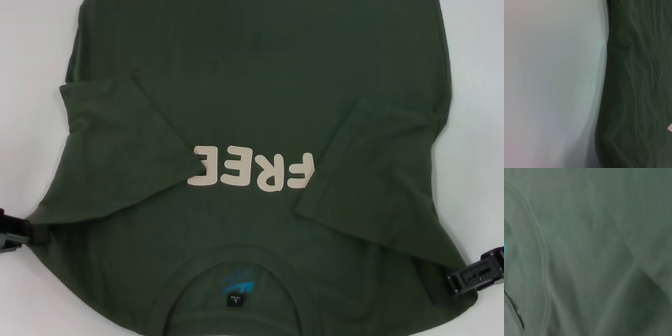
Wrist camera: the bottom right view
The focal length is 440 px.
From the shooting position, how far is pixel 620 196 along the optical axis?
0.760 feet

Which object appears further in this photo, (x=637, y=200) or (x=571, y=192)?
(x=571, y=192)

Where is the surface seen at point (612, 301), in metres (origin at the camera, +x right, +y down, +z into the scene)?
(0.013, 0.026, 0.234)

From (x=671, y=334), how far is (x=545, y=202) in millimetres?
120

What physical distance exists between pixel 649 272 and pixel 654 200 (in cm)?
3.5

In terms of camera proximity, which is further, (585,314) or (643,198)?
(585,314)

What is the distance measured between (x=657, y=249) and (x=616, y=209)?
3.6 cm

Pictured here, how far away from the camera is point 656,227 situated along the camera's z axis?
0.21 metres

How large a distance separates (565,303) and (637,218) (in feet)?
0.25

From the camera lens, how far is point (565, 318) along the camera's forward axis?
26.8cm

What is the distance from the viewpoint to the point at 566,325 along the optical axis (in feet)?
0.88

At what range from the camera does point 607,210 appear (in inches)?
9.44

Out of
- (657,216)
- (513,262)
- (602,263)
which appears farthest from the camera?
(513,262)

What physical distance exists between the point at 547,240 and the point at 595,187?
0.180 feet

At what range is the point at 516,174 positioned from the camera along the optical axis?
0.31m

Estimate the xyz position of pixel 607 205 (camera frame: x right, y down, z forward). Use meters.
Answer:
(0.010, -0.025, 0.240)

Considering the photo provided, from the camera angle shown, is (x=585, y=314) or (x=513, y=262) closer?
(x=585, y=314)

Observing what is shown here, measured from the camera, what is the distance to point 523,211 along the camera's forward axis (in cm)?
30.1

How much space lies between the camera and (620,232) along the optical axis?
0.23 m

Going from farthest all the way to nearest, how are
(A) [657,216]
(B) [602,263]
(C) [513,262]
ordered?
(C) [513,262] > (B) [602,263] > (A) [657,216]

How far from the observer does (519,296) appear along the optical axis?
0.31 metres

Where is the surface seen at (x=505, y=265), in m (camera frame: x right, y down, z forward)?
(-0.060, 0.010, 0.322)

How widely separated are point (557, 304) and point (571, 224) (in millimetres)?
51
